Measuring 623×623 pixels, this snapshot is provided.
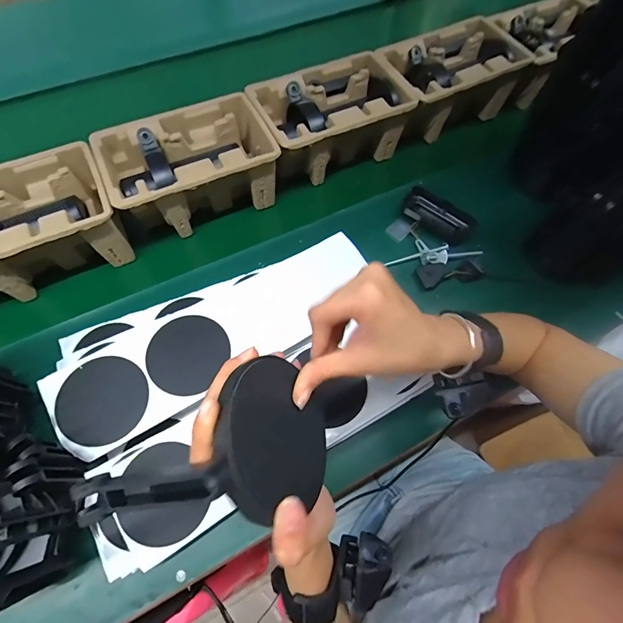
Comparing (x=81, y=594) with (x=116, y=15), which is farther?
(x=116, y=15)

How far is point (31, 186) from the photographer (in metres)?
0.478

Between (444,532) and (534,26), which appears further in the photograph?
(534,26)

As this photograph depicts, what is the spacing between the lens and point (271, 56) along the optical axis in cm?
121.1

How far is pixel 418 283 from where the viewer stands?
19.87 inches

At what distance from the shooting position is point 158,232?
1.800ft

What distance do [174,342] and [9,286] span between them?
9.42 inches

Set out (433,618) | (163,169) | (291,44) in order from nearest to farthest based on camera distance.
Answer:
(433,618)
(163,169)
(291,44)

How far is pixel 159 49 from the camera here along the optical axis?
127.2 cm

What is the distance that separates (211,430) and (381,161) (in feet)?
1.848

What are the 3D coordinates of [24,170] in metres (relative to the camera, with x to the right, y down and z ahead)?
(-0.375, -0.184, 0.465)

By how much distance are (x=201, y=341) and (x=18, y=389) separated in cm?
19.5

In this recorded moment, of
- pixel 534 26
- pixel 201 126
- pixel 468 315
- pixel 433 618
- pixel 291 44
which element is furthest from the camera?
pixel 291 44

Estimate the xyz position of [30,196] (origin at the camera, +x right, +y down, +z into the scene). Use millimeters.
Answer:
(-379, -155, 482)

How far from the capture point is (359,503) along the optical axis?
514 millimetres

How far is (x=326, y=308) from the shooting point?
0.243 m

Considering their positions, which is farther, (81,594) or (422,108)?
(422,108)

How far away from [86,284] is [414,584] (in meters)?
0.554

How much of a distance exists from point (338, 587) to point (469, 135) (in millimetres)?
796

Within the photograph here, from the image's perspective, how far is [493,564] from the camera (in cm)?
25.3

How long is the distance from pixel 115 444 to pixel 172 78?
4.765ft

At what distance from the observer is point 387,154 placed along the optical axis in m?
0.602

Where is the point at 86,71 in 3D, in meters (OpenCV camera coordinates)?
(-0.818, -0.872, 1.295)
